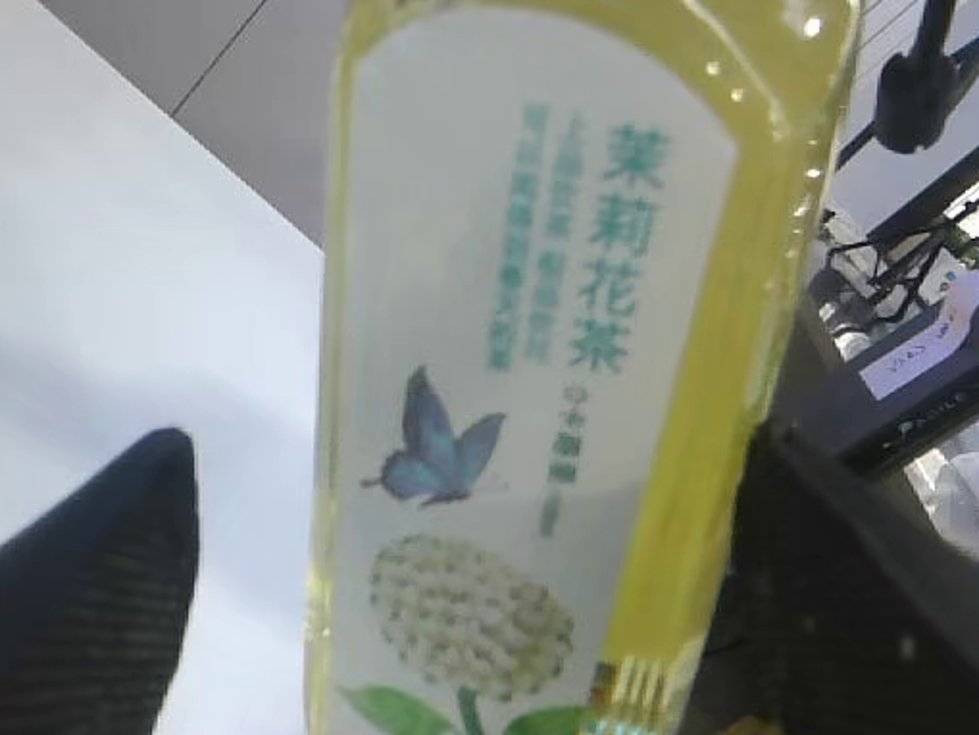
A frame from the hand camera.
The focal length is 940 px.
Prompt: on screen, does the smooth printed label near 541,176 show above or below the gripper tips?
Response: above

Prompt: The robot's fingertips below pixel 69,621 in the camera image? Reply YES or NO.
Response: NO

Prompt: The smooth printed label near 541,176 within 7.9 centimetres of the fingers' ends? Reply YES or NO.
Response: YES

